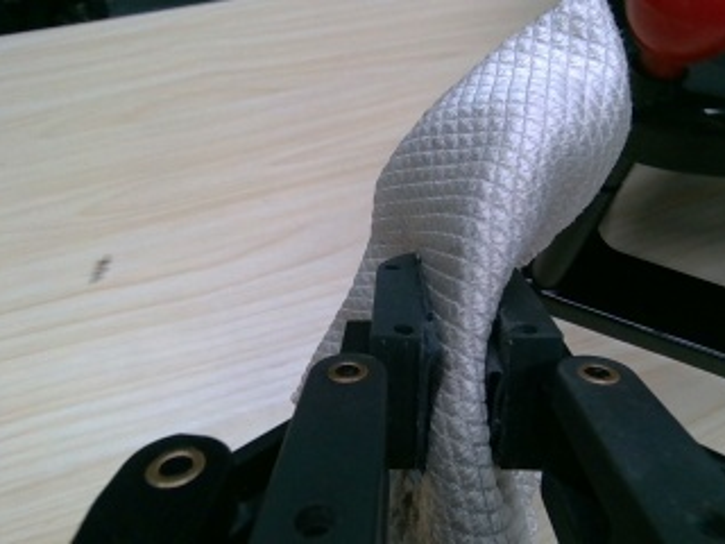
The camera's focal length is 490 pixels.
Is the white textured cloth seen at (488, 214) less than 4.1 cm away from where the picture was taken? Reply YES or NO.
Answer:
NO
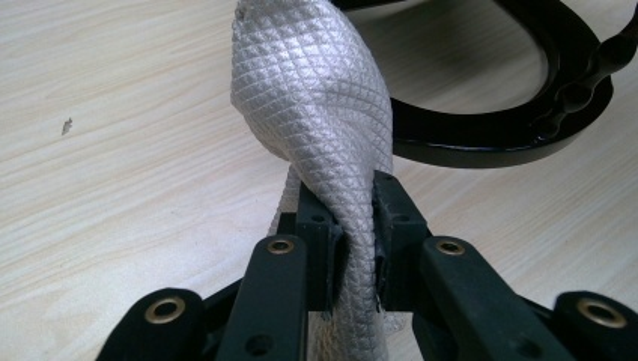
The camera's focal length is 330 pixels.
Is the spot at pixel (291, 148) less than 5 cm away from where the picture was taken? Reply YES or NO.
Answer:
NO
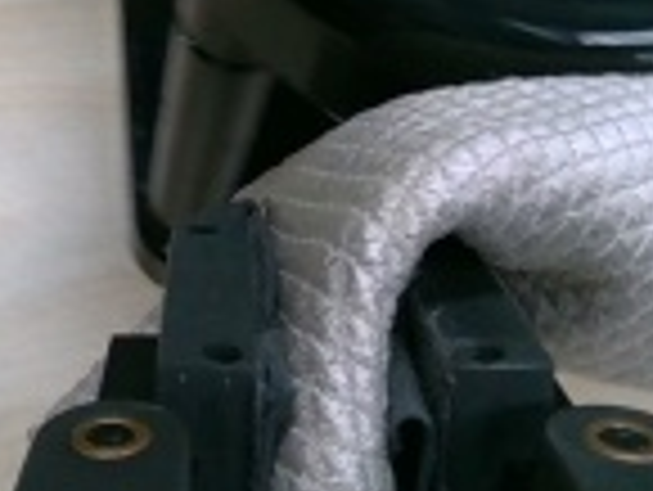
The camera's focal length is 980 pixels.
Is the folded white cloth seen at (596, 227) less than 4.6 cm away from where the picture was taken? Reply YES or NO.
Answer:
NO
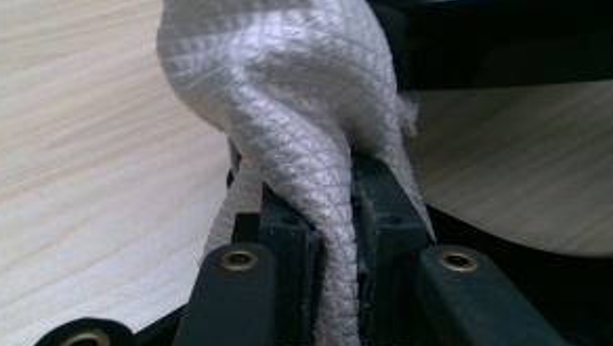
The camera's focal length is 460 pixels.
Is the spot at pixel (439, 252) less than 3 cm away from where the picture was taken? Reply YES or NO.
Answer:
NO
